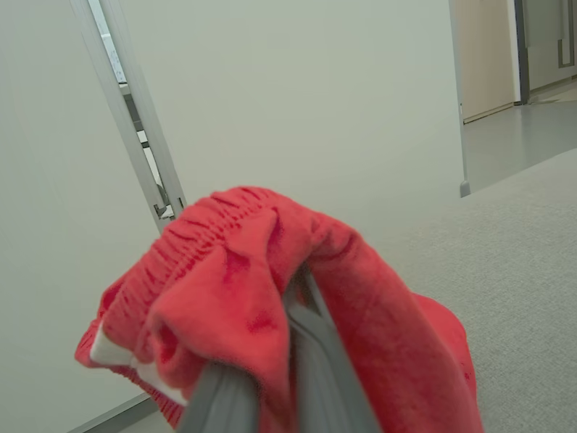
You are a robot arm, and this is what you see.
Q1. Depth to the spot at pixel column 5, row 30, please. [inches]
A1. approximately 24.2 in

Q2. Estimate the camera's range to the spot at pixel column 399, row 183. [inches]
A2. approximately 44.2 in

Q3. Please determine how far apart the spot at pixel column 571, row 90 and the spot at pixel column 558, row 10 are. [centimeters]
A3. approximately 81.7 cm

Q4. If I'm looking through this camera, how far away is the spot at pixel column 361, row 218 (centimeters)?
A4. approximately 106.9 cm

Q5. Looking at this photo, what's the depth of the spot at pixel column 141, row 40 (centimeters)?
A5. approximately 72.6 cm

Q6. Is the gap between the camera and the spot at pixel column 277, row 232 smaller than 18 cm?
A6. yep

